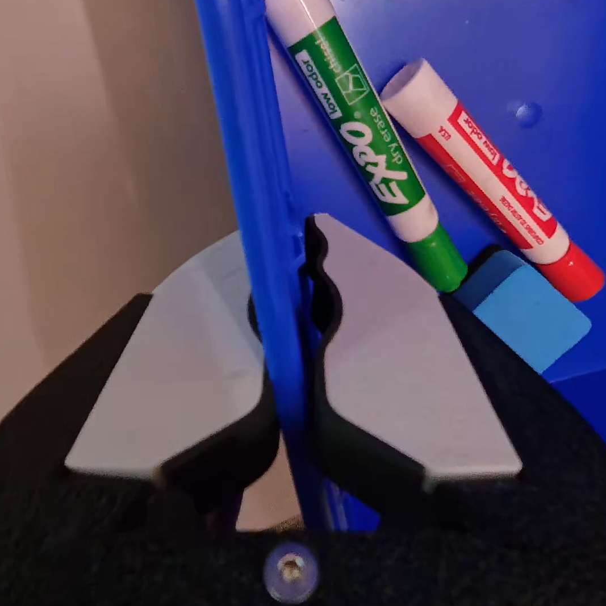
Is the camera more than 9 centimetres away from the spot at (367, 559)? (Y/N) N
Need the farther of the spot at (179, 174) and the spot at (37, 389) from the camera. the spot at (179, 174)
does the spot at (409, 370) sit further than 4 centimetres away from the lens
(Y/N) Y
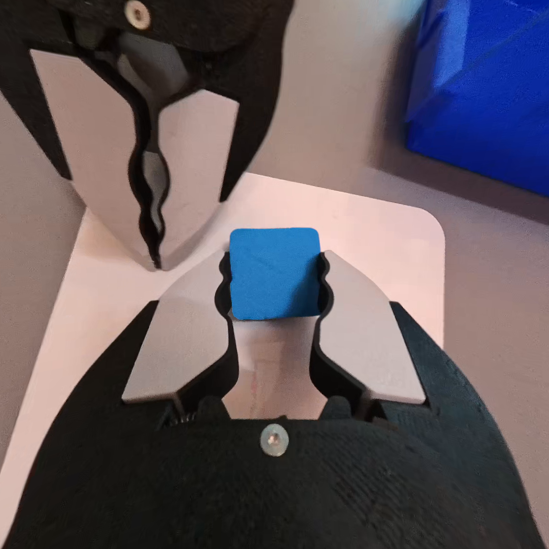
Is the camera more than 10 centimetres away from the spot at (518, 187)? (Y/N) Y
Need the farther of the spot at (435, 172) and the spot at (138, 516) from the camera. the spot at (435, 172)
does the spot at (324, 468) sit further than 3 centimetres away from the lens
(Y/N) Y
